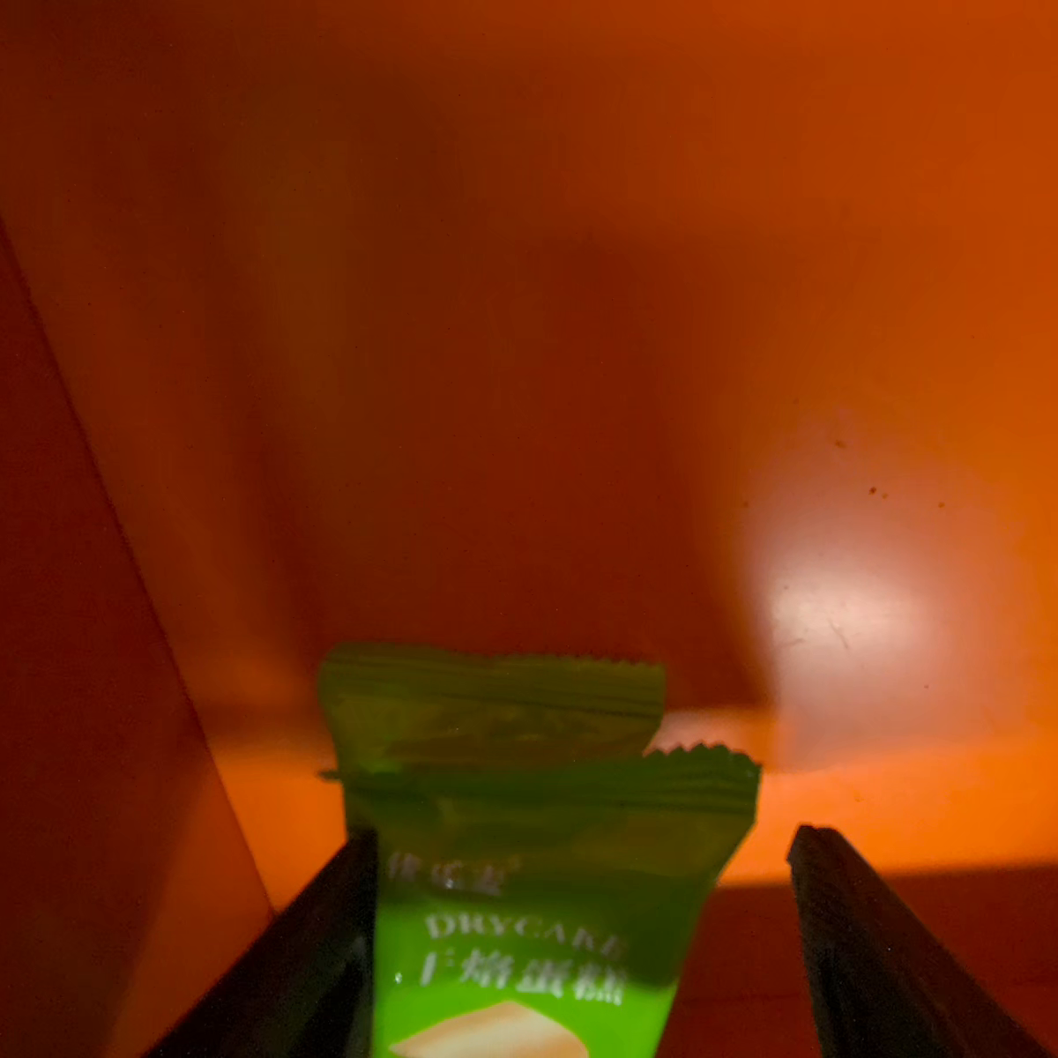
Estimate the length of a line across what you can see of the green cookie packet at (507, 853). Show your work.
Physical span ≈ 4.8 cm
Edges: (379, 853), (733, 853)
Span in pixels = 733 - 379 = 354 px
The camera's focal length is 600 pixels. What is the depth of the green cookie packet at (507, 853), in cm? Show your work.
Distance from the camera = focal length * physical span / span in pixels = 600 * 4.8 / 354 = 8.1 cm
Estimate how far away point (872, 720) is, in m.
0.104
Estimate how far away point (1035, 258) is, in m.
0.078
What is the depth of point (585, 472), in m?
0.088
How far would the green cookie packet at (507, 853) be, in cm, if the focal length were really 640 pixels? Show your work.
Distance from the camera = focal length * physical span / span in pixels = 640 * 4.8 / 354 = 8.7 cm
